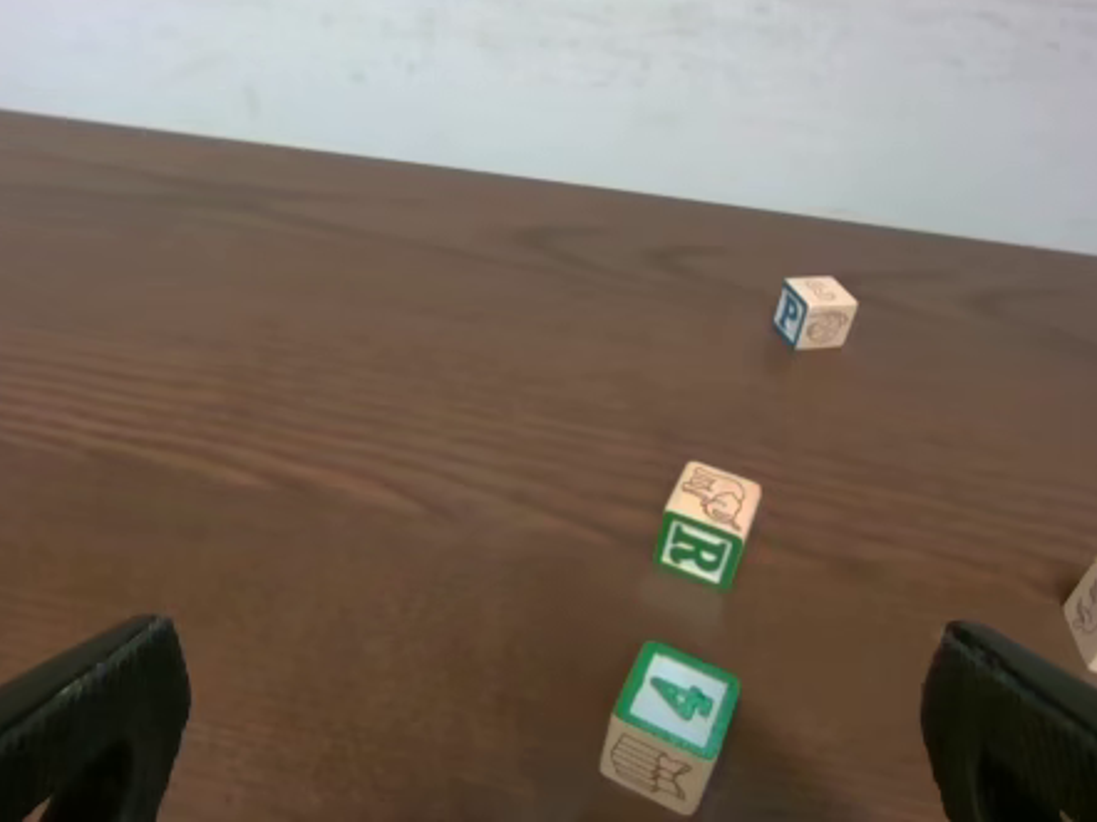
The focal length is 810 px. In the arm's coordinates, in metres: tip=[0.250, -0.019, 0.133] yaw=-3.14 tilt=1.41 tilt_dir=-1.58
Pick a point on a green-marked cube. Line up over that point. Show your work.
Green-marked cube: at (678, 694)
Going straight down, the gripper lands: below the picture
Offset right in the picture ~ 0.049 m
Offset up in the picture ~ 0.075 m
Picture right, in the arm's axes = (cos(yaw), sin(yaw)) = (cos(-3.14), sin(-3.14)) = (-1.000, -0.002)
Picture up, in the arm's axes = (-sin(yaw), cos(yaw)) = (0.002, -1.000)
Move = offset right * picture right + offset up * picture up = 0.049 * (-1.000, -0.002) + 0.075 * (0.002, -1.000) = (-0.049, -0.075) m
Target = tip + move = (0.250, -0.019) + (-0.049, -0.075) = (0.201, -0.094) m
Length of the move = sqrt((-0.049)**2 + (-0.075)**2) = 0.090 m
Lined up already (within 0.02 m)? 0.090 >= 0.02, so no
